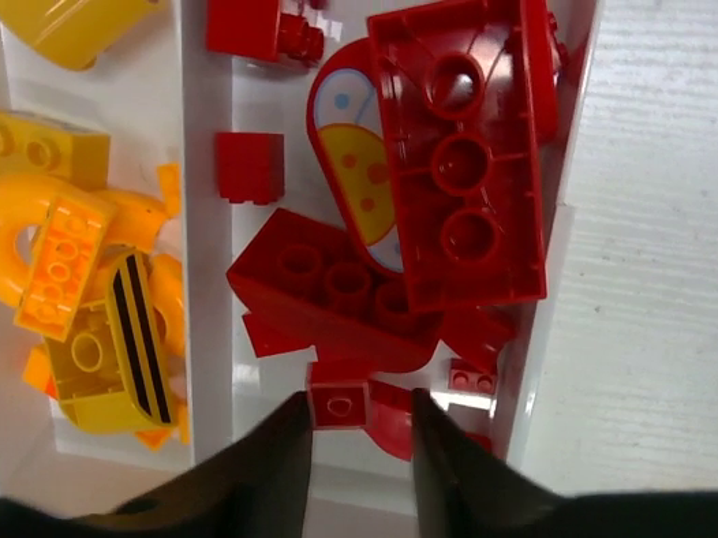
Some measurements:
1. Suppose scene points in front of the lens get negative z values. Which object's z is the maximum of the two, the orange lego near x=18, y=142 or the glossy red lego near x=449, y=60?
A) the glossy red lego B) the orange lego
A) the glossy red lego
2. Trading the positions of the glossy red lego near x=449, y=60 and the orange lego near x=18, y=142, which of them, the glossy red lego near x=449, y=60 or the orange lego near x=18, y=142, moves to the left?
A) the glossy red lego B) the orange lego
A) the glossy red lego
3. At a constant speed, which of the orange lego near x=18, y=142 or the glossy red lego near x=449, y=60 would the camera reach sooner if heading straight for it?
A) the orange lego B) the glossy red lego
B) the glossy red lego
4. To make the glossy red lego near x=449, y=60 bump the orange lego near x=18, y=142 by a sideways shove, should the shove go rightward or leftward, as the camera sees it?
A) rightward B) leftward
B) leftward
